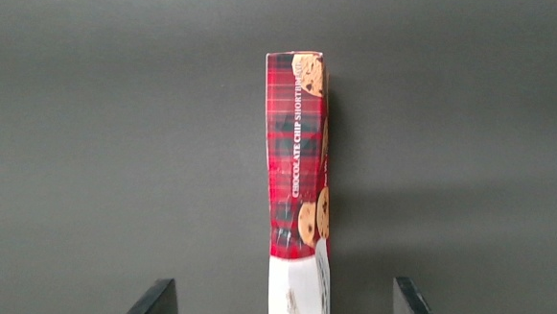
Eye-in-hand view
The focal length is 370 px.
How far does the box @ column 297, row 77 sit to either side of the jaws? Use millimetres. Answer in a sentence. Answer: The off-center distance of the box @ column 297, row 77 from the gripper centerline is 5 mm right.
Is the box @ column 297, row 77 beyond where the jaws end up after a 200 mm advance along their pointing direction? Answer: No
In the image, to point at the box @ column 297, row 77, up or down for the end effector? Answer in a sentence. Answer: To face the box @ column 297, row 77 head-on, the arm should shift in its camera frame up.
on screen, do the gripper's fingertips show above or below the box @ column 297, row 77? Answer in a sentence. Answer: The gripper's fingertips appear below the box @ column 297, row 77 in the picture.
